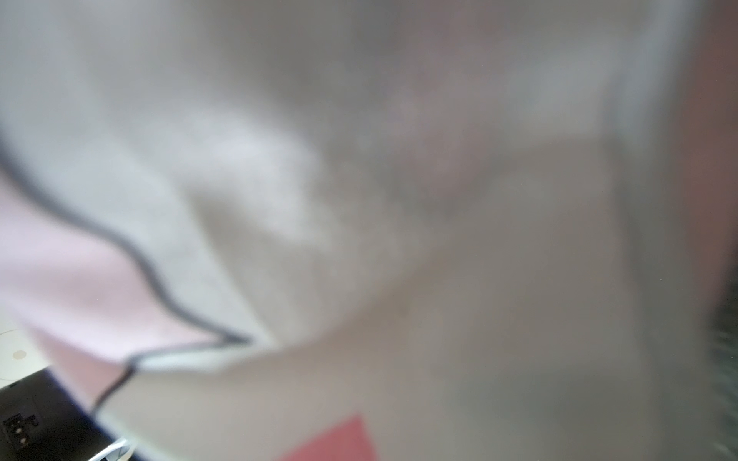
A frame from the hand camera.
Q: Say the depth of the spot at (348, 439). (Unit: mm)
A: 60 mm, roughly.
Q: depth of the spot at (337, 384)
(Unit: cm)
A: Roughly 8.4 cm.
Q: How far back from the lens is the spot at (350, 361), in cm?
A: I'd say 9.2 cm.
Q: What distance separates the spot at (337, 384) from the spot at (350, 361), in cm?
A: Around 0.9 cm.
